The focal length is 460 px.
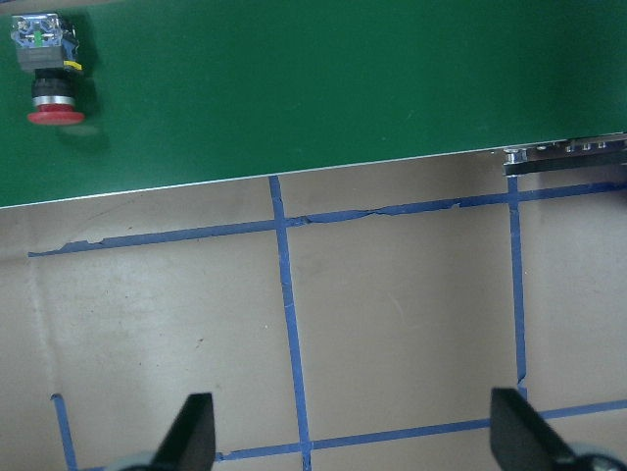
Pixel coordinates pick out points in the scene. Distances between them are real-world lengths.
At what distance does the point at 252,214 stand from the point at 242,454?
0.258 metres

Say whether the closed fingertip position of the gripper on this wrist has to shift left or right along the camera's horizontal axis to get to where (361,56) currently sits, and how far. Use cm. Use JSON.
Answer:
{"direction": "right", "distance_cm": 2.6}

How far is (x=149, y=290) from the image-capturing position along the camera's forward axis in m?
0.459

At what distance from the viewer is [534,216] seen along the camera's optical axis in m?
0.467

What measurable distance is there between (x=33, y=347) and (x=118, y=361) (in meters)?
0.085

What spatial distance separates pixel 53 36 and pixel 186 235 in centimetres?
20.0

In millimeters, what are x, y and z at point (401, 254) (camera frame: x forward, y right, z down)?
(466, 87, 19)

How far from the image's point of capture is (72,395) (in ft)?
1.543

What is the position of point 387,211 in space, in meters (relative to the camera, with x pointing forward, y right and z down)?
(0.459, 0.072, -0.024)

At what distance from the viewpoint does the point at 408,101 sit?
37.4 cm

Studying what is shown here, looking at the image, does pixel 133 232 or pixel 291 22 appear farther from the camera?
pixel 133 232

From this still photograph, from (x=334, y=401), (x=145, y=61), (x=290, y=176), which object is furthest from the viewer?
(x=334, y=401)

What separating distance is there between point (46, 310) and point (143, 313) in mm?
97

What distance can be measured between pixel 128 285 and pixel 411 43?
1.139ft

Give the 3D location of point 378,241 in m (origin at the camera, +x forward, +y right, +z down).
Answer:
(0.463, 0.064, 0.006)

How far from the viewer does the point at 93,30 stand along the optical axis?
35.9cm

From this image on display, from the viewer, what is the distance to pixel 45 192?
371 mm

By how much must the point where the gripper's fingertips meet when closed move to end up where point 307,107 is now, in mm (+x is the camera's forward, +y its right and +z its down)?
(210, -19, -162)

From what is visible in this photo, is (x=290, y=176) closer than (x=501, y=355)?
Yes

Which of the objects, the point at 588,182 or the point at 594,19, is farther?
the point at 588,182

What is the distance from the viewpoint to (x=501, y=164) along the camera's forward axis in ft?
1.503

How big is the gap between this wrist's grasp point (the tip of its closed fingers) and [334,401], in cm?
34.4

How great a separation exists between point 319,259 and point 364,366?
124mm

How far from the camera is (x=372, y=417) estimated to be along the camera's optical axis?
488 mm

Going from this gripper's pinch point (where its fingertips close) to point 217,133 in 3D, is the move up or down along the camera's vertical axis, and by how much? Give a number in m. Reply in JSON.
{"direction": "up", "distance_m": 0.140}

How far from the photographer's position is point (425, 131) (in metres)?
0.376

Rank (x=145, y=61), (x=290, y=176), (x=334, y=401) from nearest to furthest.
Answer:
(x=145, y=61) < (x=290, y=176) < (x=334, y=401)
